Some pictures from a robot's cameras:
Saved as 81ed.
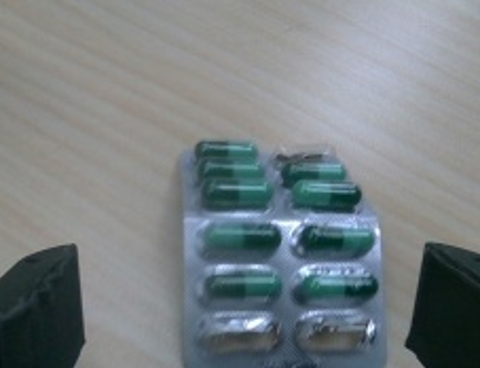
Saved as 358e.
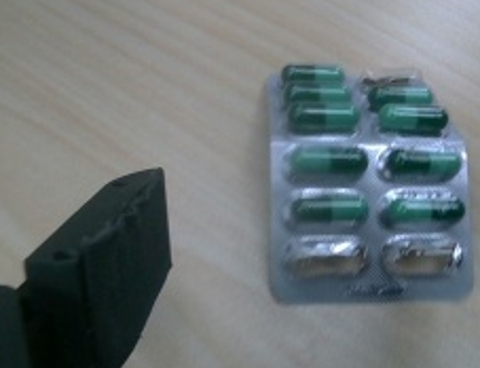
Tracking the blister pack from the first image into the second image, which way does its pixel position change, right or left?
right
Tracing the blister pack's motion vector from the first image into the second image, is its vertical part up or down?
up
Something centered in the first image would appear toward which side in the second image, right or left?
right
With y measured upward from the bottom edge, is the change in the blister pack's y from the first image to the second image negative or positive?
positive
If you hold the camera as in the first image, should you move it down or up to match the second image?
down
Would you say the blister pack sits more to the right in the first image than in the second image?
no
